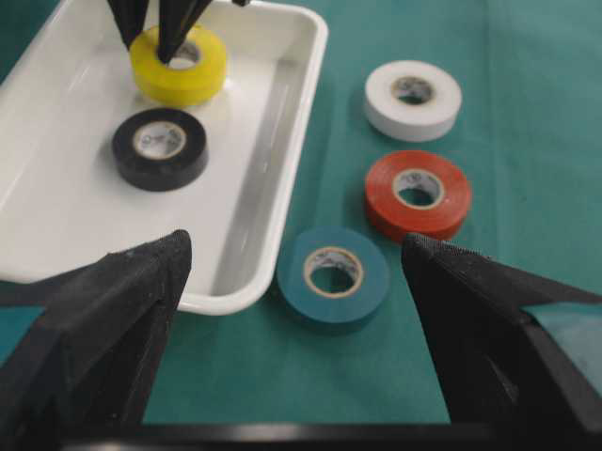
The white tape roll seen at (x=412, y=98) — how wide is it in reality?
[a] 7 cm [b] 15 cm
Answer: [a]
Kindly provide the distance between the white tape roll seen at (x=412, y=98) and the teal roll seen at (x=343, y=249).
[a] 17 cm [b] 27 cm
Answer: [a]
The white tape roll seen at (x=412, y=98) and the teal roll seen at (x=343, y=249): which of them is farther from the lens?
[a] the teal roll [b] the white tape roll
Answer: [b]
